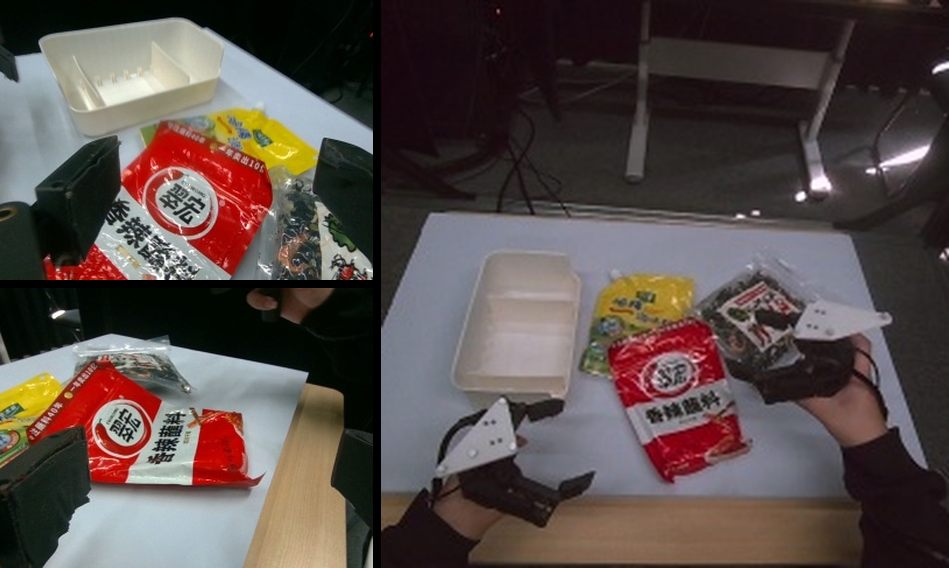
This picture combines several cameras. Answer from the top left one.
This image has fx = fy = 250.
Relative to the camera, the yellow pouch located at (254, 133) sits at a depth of 35.2 centimeters.
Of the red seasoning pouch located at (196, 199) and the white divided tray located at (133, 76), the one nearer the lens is the red seasoning pouch.
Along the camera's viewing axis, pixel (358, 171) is 7.2 centimeters out.
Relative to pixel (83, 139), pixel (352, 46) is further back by 125.2 centimeters.
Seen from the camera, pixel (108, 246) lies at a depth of 22.3 centimeters.
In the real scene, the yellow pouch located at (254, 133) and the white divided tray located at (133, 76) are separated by 24.0 centimeters, point to point.
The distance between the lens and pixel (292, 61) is 143.1 centimeters.
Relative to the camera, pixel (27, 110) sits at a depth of 38.0 centimeters.
